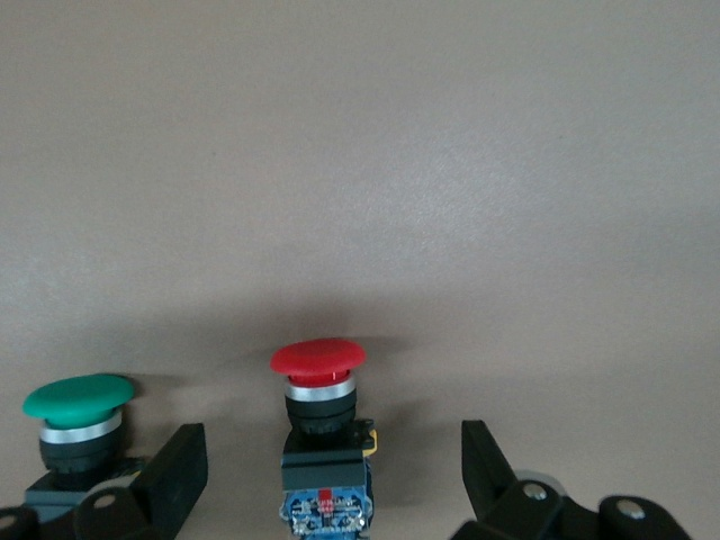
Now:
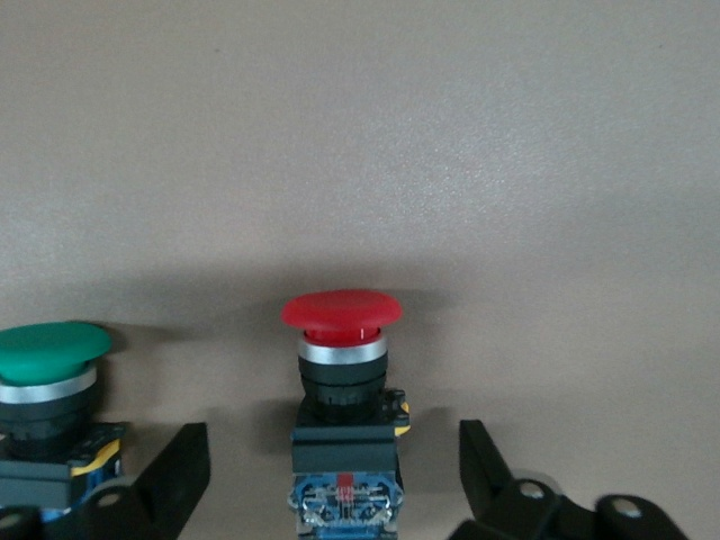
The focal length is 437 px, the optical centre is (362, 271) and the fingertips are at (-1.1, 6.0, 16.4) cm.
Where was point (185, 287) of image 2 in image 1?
[192, 342]
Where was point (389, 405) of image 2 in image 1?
[360, 432]
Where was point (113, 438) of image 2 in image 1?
[135, 470]
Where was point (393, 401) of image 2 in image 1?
[363, 428]
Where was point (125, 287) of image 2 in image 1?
[143, 344]
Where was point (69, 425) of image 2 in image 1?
[102, 460]
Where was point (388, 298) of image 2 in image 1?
[355, 345]
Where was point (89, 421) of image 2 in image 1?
[116, 456]
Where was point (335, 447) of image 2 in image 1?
[316, 468]
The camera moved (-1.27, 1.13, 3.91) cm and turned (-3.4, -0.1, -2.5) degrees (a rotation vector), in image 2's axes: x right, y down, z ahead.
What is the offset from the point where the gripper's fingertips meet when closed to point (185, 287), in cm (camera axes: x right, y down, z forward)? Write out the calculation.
Match in image 1: (192, 342)
Lens distortion: small
Corrected for the turn = (192, 342) rotated by (3.4, 0.1, 2.5) degrees = (192, 308)
Shift in y = 308 − 287 = 21 px
Pixels from centre = 308 − 271 = 37 px
Depth = (focal length × move down − pixels from centre × move ahead) ÷ shift = (437 × 1.13 − 37 × 3.91) ÷ 21 = (493.81 − 144.67) ÷ 21 = 349.14 ÷ 21 = 16.6 cm
Right of the camera = (x − centre x) × depth ÷ focal length = (185 − 362) × 16.6 ÷ 437 = -6.7 cm
Down from the camera = (y − centre y) × depth ÷ focal length = (287 − 271) × 16.6 ÷ 437 = 0.6 cm
From the fingertips = (right, down, depth) − fingertips = (-6.7, 0.6, 16.6) − (-1.1, 6.0, 16.4) = (-5.6, -5.4, 0.2) cm
Between the fingers? no
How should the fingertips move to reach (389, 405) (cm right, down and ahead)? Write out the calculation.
Match in image 1: (360, 432)
Lens distortion: small
Corrected for the turn = (360, 432) rotated by (3.4, 0.1, 2.5) degrees = (354, 403)
Shift in x = 354 − 389 = -35 px
Pixels from centre = 354 − 362 = -8 px
Depth = (focal length × move right − pixels from centre × move ahead) ÷ shift = (437 × (-1.27) − (-8) × 3.91) ÷ (-35) = (-554.99 − (-31.28)) ÷ (-35) = -523.71 ÷ (-35) = 15.0 cm
Right of the camera = (x − centre x) × depth ÷ focal length = (389 − 362) × 15.0 ÷ 437 = 0.9 cm
Down from the camera = (y − centre y) × depth ÷ focal length = (405 − 271) × 15.0 ÷ 437 = 4.6 cm
From the fingertips = (right, down, depth) − fingertips = (0.9, 4.6, 15.0) − (-1.1, 6.0, 16.4) = (2.0, -1.4, -1.4) cm
Between the fingers? maybe
